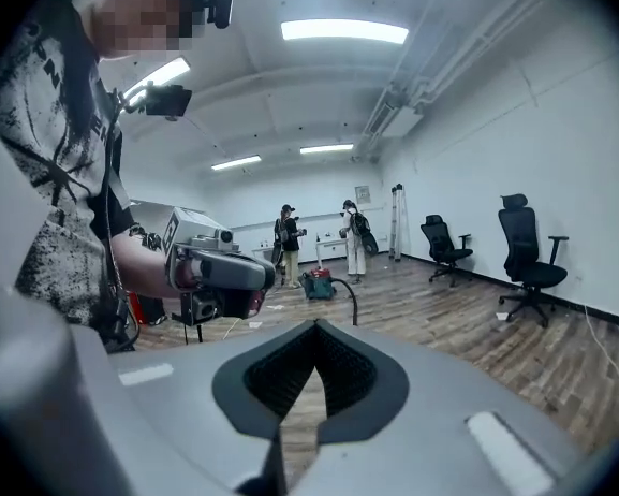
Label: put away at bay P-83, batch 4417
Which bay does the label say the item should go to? Bay P-83
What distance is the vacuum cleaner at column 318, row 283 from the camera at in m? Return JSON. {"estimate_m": 2.38}
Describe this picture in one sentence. A wide-angle view from a gripper shows a white-walled room with a wooden-look floor, where someone close by on the left holds a grey handheld device and two people stand in the background near some office furniture.
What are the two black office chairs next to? They are next to the white wall on the right.
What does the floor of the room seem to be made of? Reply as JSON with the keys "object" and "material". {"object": "floor", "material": "wood or wood-look planks"}
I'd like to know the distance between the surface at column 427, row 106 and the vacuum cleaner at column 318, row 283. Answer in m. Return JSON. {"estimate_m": 3.75}
